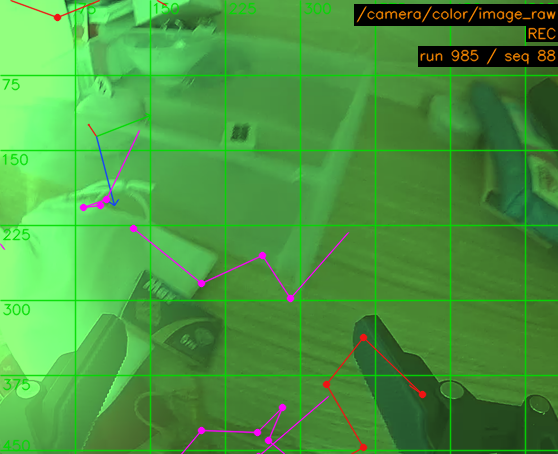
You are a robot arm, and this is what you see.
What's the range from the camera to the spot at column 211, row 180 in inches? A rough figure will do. 6 inches
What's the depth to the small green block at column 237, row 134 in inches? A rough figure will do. 9 inches
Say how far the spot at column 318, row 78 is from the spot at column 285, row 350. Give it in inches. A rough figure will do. 8 inches
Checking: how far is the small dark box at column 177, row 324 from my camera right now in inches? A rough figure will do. 5 inches
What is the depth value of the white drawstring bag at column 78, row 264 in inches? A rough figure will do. 5 inches
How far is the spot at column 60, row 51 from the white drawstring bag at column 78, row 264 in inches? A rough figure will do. 11 inches
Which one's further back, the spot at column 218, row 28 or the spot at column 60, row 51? the spot at column 218, row 28
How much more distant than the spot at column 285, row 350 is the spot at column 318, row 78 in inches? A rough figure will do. 3 inches
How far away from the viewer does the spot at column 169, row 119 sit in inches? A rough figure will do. 11 inches
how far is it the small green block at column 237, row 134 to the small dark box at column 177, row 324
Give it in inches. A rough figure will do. 6 inches
